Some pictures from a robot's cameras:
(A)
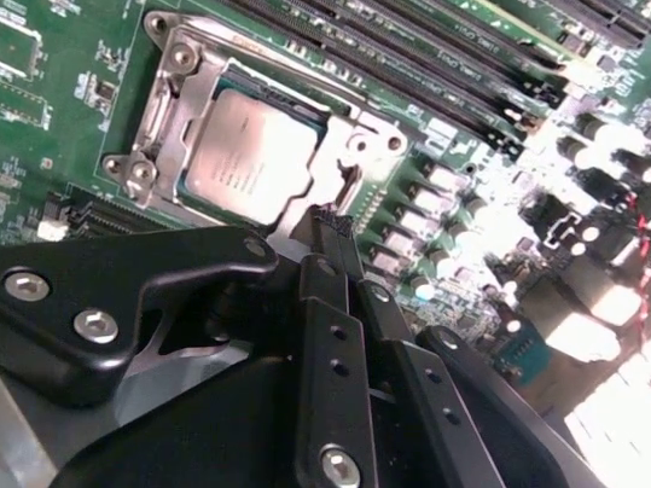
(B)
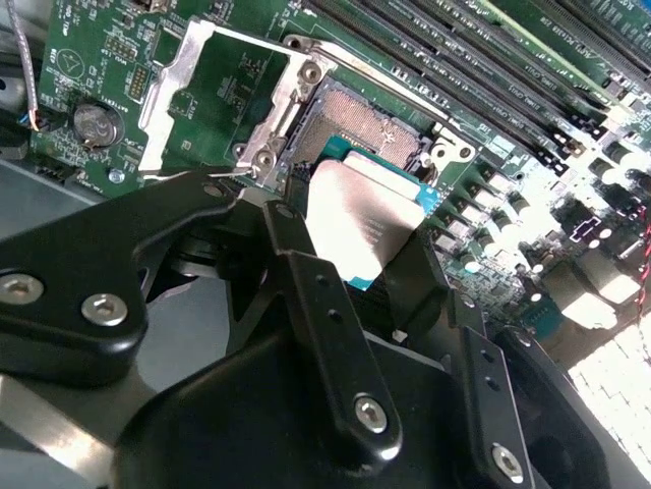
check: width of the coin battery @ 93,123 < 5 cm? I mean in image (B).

Yes

